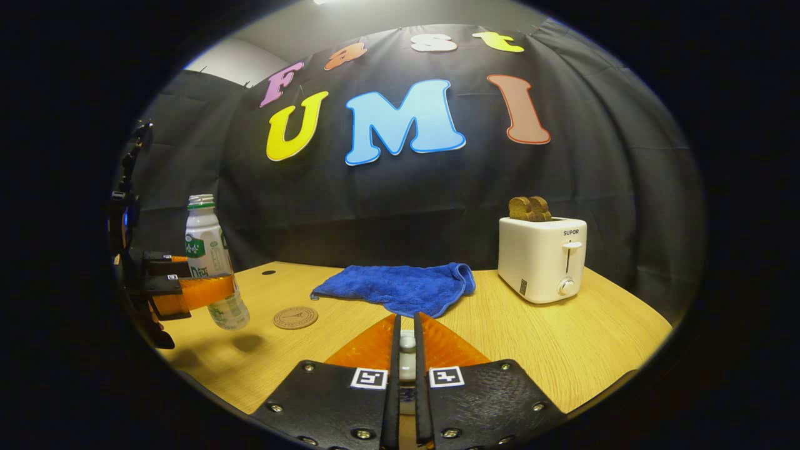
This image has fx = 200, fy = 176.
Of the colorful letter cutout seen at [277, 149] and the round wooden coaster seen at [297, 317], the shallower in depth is the round wooden coaster.
